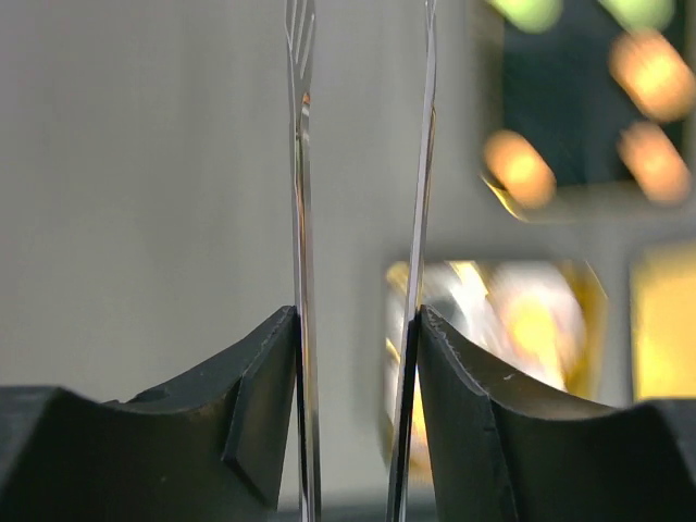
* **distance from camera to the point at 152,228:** 14.0 in
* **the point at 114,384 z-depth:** 14.6 in
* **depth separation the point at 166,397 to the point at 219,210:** 11.2 in
